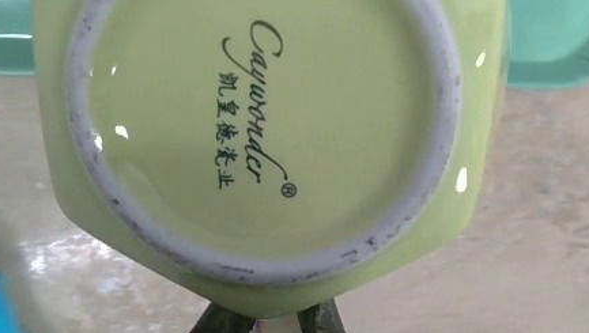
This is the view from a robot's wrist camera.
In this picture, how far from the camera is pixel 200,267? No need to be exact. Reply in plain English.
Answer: I'd say 3 in.
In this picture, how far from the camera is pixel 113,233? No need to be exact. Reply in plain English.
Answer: I'd say 3 in.
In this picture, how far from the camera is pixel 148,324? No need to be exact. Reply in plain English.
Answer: I'd say 11 in.
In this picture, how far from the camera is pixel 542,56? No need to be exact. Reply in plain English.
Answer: I'd say 12 in.
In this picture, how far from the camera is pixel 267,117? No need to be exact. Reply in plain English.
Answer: I'd say 3 in.
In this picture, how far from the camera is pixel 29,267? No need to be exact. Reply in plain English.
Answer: I'd say 10 in.
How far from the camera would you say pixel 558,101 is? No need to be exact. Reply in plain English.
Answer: It's 13 in away.
